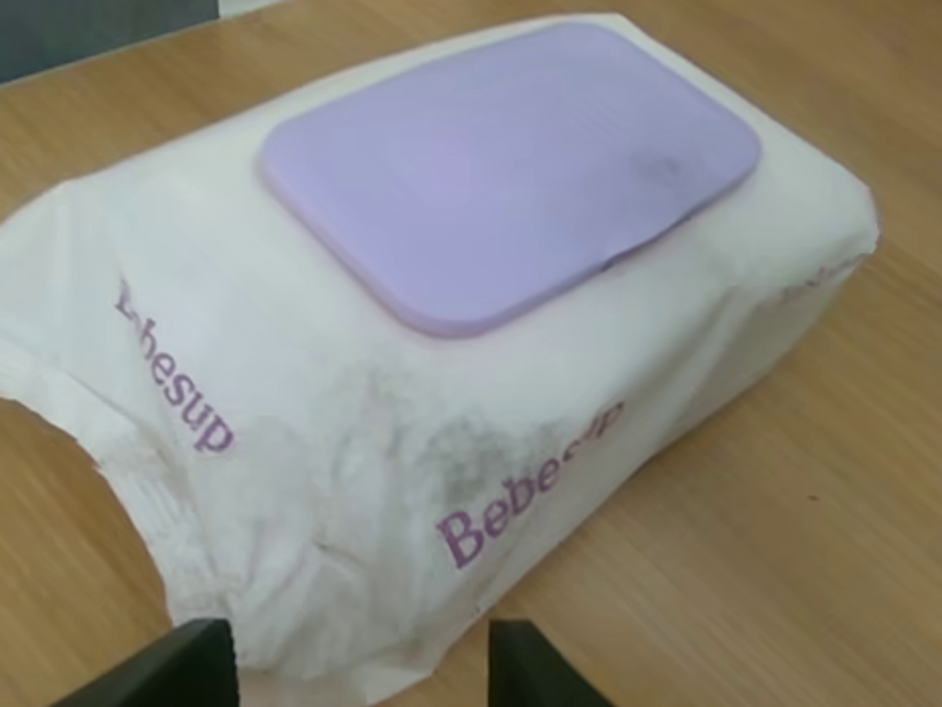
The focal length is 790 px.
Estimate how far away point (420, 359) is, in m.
0.147
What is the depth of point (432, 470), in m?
0.140
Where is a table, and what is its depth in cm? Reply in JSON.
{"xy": [837, 631], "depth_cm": 21.0}
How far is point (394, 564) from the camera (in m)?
0.141
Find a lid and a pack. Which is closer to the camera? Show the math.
Lid: at (507, 171), depth ~ 17.1 cm
Pack: at (394, 428), depth ~ 14.2 cm
Comparison: 14.2 < 17.1
Answer: pack
